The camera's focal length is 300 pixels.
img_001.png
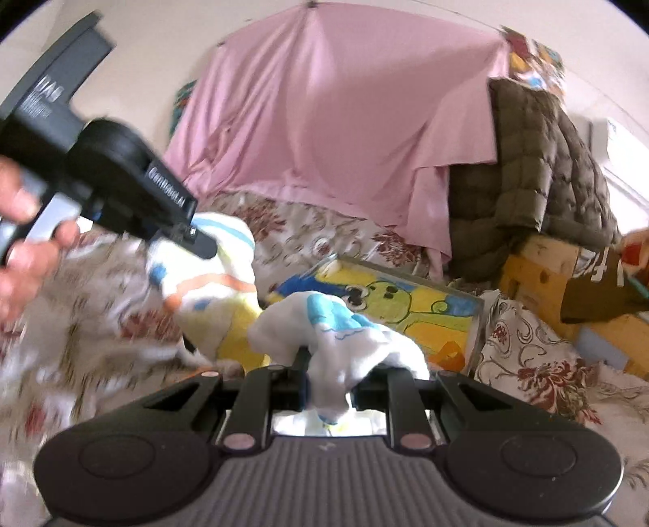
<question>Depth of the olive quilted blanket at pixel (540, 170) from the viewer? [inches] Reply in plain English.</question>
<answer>The camera is separated from the olive quilted blanket at pixel (540, 170) by 21.4 inches.</answer>
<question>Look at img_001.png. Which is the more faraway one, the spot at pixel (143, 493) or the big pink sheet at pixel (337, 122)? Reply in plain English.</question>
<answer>Comparing how far the spot at pixel (143, 493) and the big pink sheet at pixel (337, 122) are from the camera, the farther is the big pink sheet at pixel (337, 122).</answer>
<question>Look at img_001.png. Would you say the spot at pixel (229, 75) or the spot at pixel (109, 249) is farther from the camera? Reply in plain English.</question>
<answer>From the camera's viewpoint, the farther of the spot at pixel (229, 75) and the spot at pixel (109, 249) is the spot at pixel (229, 75).</answer>
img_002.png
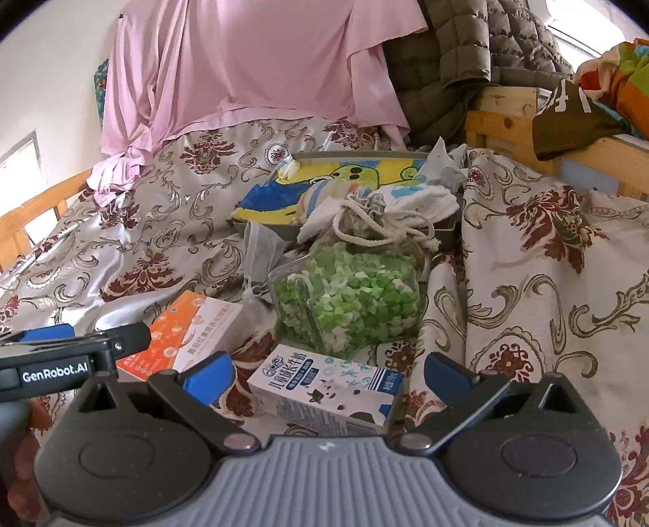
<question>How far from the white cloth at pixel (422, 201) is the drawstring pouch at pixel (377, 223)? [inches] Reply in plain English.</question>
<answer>Measured in 3D, the distance from the drawstring pouch at pixel (377, 223) to the white cloth at pixel (422, 201) is 4.2 inches.</answer>
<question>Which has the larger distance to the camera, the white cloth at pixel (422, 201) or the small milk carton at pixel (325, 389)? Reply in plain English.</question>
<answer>Checking the white cloth at pixel (422, 201) against the small milk carton at pixel (325, 389), the farther from the camera turns out to be the white cloth.</answer>
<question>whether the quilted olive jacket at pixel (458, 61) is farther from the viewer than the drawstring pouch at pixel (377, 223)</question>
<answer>Yes.</answer>
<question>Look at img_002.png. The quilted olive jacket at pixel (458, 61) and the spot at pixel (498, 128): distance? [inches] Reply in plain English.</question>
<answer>The segment joining the quilted olive jacket at pixel (458, 61) and the spot at pixel (498, 128) has a length of 6.9 inches.</answer>
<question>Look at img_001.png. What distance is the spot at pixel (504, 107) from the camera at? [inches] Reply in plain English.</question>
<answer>The camera's distance to the spot at pixel (504, 107) comes out to 24.9 inches.</answer>
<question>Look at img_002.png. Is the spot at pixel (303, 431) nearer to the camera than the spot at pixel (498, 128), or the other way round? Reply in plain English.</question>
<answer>Measured from the camera, the closer of the spot at pixel (498, 128) and the spot at pixel (303, 431) is the spot at pixel (303, 431).</answer>
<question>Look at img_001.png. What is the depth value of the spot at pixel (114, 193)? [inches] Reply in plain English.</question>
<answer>Along the camera's viewing axis, the spot at pixel (114, 193) is 4.8 inches out.</answer>
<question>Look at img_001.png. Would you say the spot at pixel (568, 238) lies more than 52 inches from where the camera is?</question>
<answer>No.</answer>
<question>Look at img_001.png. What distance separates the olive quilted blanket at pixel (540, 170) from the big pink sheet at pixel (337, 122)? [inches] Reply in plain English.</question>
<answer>The olive quilted blanket at pixel (540, 170) and the big pink sheet at pixel (337, 122) are 29.2 inches apart.</answer>
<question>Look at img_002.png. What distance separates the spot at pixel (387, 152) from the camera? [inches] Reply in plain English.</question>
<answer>The camera sees the spot at pixel (387, 152) at a depth of 22.2 inches.</answer>
